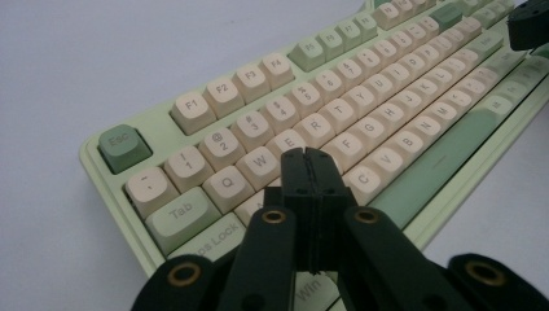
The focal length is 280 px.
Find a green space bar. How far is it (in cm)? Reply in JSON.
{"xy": [403, 198], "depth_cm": 13.3}
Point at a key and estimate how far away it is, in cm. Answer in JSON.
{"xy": [152, 191], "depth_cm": 12.0}
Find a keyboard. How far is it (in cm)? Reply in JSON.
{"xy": [404, 91], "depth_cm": 17.5}
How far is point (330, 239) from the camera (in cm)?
7.7
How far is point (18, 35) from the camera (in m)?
0.228
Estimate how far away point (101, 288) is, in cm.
12.8
